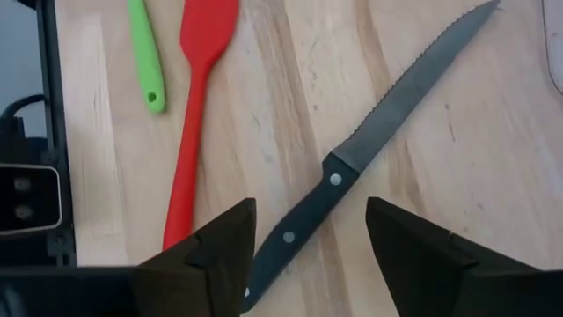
Question: The red spatula at (209, 14): how far above or below the gripper axis, as the wrist camera sees it? Tell me briefly.
Answer: Should be 3.2 inches up.

Question: How far does the arm still need to advance before the fingertips are even with the red spatula at (209, 14)? Tell me briefly.
Answer: Approximately 4.5 inches.

Question: Relative to the hand, does the red spatula at (209, 14) fall on the left or right? Tell me briefly.
Answer: Confirmed: left.

